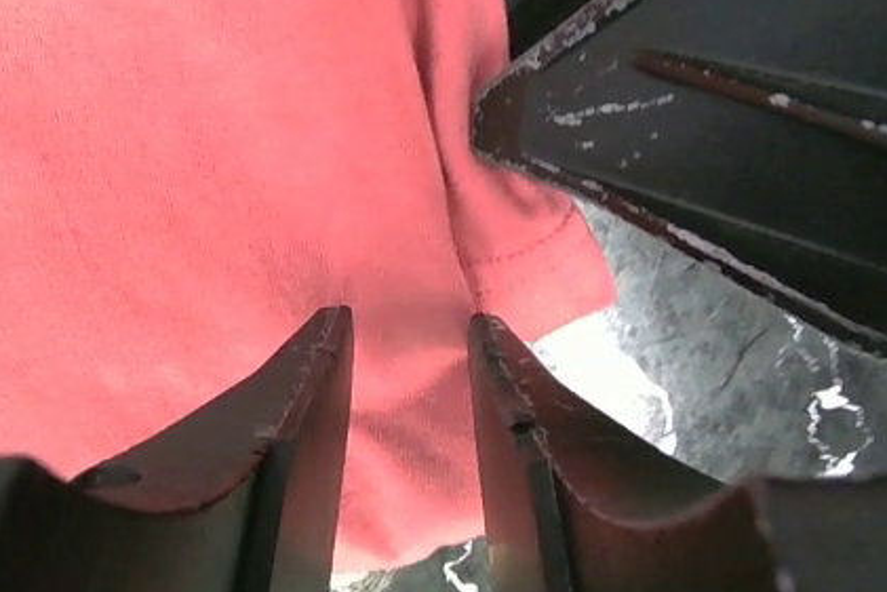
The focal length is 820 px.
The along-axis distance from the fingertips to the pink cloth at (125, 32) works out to four centimetres.
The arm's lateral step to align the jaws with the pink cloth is five centimetres to the left.
